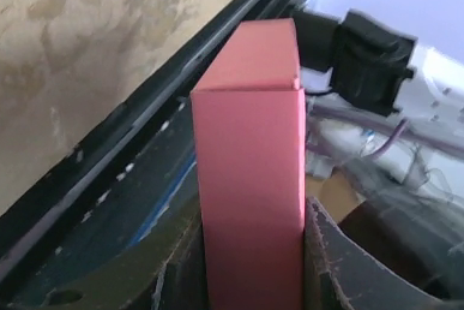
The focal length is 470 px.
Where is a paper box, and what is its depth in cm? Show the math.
Position in the image: (248, 143)
Edges: (199, 197), (305, 197)
Span in pixels = 305 - 199 = 106 px
Real span ≈ 2.5 cm
Depth = focal length * real span / span in pixels = 470 * 2.5 / 106 = 11.1 cm
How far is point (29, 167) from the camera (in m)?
0.175
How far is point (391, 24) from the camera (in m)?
0.784
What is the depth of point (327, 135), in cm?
82.0
